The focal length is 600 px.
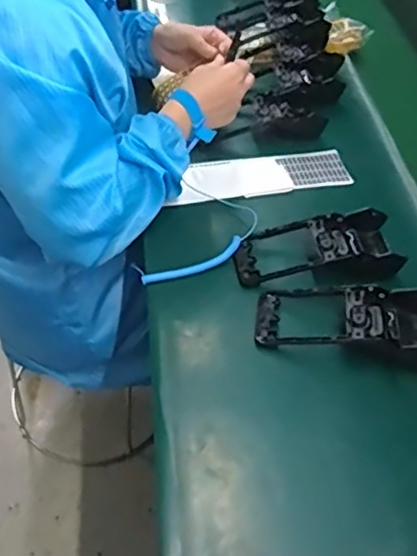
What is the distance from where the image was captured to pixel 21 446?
1275 millimetres

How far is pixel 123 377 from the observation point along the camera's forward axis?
1.008 m

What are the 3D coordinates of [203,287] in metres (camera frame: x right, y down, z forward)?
(-0.007, 0.010, 0.678)

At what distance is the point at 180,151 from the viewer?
0.737m

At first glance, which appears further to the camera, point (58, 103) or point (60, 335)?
point (60, 335)

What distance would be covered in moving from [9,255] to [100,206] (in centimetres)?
21.3

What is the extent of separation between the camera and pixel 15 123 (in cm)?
59.6

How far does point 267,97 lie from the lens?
0.884 m

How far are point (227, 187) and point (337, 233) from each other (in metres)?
0.163

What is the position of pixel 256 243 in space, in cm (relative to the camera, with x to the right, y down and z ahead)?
(5.6, -4.2, 73.6)

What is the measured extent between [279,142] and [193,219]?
0.201 metres

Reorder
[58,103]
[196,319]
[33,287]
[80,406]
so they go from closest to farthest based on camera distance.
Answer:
[58,103] → [196,319] → [33,287] → [80,406]

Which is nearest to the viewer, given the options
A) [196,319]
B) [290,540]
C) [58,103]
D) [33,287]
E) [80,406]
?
[290,540]

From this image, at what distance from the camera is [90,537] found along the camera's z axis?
117.6cm

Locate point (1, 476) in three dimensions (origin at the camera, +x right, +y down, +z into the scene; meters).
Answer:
(-0.433, 0.415, 1.220)

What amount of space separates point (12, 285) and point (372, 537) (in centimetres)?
54.6

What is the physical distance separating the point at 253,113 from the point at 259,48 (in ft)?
0.610

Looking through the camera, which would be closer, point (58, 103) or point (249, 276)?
point (58, 103)

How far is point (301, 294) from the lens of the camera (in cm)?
67.7

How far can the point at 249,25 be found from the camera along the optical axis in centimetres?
105.9

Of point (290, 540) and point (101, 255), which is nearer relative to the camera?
point (290, 540)

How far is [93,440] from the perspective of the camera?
50.92 inches

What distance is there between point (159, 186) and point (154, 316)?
16.2 cm
